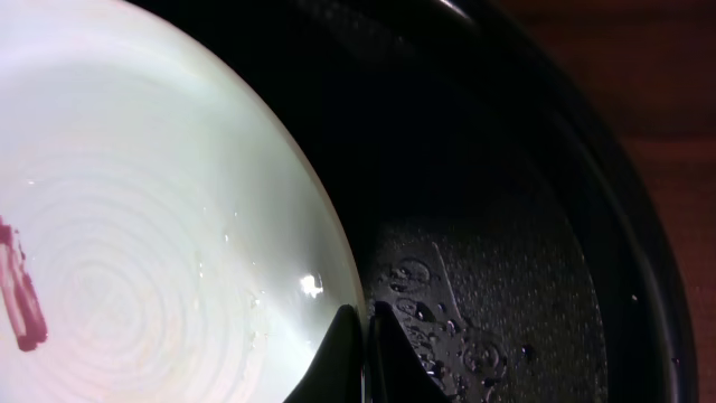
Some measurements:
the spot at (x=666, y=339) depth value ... 123 millimeters
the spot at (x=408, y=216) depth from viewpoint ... 125 millimeters
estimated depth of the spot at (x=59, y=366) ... 128 millimeters
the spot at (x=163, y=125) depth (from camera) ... 115 millimeters
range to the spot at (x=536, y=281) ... 126 millimeters
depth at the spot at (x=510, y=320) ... 128 millimeters
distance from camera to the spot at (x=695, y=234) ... 126 millimeters
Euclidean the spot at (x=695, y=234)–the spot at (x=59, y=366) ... 229 millimeters
